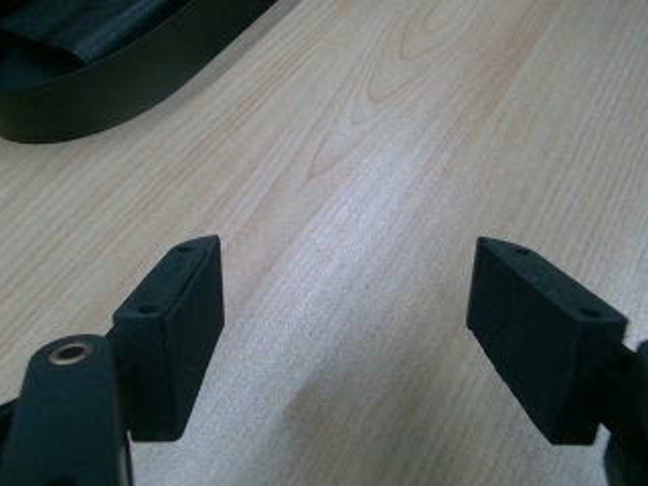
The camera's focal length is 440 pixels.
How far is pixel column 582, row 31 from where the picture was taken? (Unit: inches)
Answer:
7.4 inches
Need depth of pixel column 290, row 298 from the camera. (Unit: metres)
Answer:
0.142 metres
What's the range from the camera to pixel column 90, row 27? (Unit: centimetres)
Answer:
21.8 centimetres
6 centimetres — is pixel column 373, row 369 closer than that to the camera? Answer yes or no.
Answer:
No
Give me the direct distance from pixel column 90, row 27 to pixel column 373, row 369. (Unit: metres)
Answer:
0.219 metres
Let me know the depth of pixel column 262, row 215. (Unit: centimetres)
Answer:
16.2 centimetres
